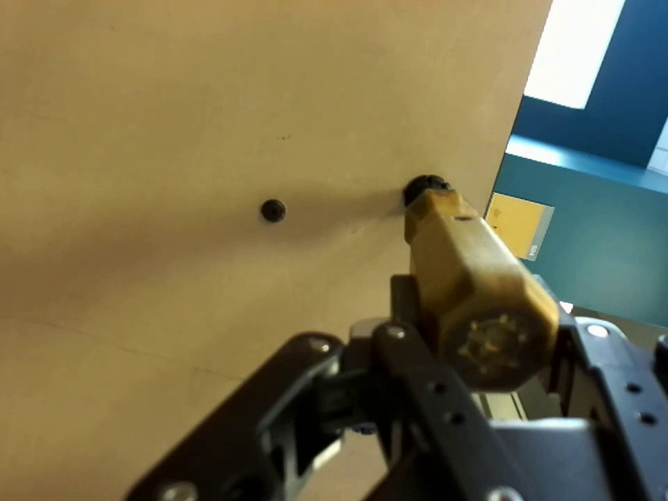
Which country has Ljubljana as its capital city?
Ljubljana is the capital city of Slovenia.
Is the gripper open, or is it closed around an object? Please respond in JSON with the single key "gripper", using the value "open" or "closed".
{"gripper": "closed"}
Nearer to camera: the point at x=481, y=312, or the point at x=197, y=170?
The point at x=481, y=312.
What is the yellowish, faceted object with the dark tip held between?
Between the black gripper fingers.
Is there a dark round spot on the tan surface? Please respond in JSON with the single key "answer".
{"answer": "yes"}
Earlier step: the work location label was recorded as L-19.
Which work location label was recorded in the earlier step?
The recorded work location label was L-19.
